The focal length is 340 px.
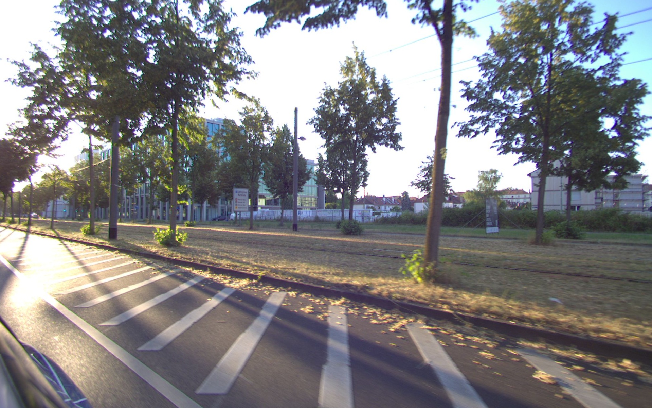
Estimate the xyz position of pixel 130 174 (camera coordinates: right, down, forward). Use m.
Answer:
(-23.01, -3.32, 40.95)

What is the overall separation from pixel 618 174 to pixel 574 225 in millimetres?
3976

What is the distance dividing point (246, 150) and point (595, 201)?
217 ft

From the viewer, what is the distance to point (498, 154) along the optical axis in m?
15.3

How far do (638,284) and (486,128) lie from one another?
10459mm

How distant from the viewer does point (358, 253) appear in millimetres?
11109

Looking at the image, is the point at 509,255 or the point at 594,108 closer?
the point at 509,255

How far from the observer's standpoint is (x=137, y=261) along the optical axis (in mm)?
10185

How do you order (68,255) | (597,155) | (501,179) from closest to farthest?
(68,255)
(597,155)
(501,179)

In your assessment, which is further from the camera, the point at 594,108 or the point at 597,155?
the point at 597,155

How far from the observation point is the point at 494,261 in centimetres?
903

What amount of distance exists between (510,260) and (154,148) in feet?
132

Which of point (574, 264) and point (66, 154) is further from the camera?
point (66, 154)

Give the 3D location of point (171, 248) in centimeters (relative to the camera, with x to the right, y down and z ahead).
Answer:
(-540, 159, 1227)

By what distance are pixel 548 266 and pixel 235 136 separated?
21660 millimetres

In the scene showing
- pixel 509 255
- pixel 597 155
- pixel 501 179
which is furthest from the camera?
pixel 501 179

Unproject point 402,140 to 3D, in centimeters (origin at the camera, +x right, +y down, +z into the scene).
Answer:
(500, -368, 2067)

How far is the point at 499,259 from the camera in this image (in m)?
9.62

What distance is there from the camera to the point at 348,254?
10988 millimetres

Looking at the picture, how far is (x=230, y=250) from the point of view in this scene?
12.2 metres

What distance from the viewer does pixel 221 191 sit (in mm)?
50245

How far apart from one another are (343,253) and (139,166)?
125ft

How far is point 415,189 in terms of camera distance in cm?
3037
